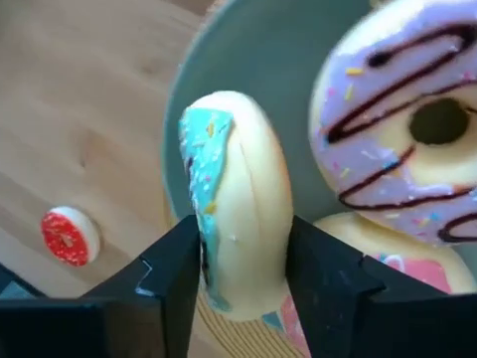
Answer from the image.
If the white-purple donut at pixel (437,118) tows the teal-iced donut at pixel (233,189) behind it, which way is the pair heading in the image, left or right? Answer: Right.
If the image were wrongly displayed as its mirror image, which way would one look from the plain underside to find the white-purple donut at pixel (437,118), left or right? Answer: Left.
